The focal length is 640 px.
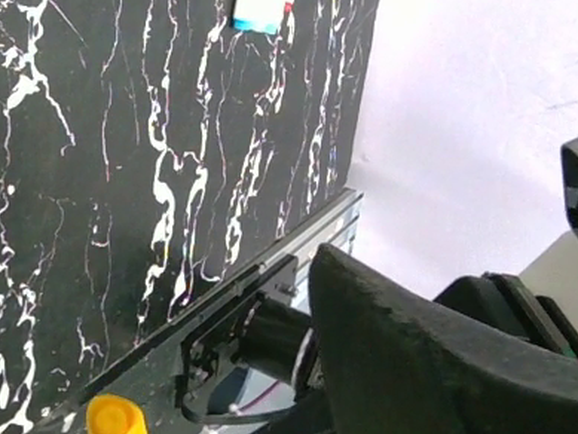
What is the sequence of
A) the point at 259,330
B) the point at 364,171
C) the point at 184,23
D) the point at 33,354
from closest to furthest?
the point at 33,354 < the point at 184,23 < the point at 259,330 < the point at 364,171

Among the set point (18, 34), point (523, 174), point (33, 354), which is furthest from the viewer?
point (523, 174)

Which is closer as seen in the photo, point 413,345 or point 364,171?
point 413,345

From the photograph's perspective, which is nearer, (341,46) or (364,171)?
(341,46)

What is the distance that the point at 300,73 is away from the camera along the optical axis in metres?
0.540

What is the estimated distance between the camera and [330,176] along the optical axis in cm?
69.9

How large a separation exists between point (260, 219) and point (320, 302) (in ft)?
1.458

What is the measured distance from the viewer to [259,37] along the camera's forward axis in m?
0.454

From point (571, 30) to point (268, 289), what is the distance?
0.387 m

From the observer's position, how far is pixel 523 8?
682 mm

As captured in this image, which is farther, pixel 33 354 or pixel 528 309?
pixel 33 354

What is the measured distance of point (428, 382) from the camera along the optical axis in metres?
0.082

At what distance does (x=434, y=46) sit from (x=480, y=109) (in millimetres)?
82

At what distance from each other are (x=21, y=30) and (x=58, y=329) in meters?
0.164

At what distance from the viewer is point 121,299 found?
15.12 inches

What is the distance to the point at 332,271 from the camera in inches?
4.92

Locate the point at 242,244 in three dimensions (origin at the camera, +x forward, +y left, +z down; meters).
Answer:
(0.533, 0.039, 0.022)

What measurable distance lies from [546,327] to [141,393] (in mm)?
322

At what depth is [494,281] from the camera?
0.642ft

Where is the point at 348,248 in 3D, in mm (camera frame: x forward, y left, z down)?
(824, -68, 38)

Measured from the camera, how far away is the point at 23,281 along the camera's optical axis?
29.5 centimetres

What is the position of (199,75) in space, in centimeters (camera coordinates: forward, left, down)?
(39.2, 5.5, -8.8)

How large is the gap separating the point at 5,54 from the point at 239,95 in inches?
8.80
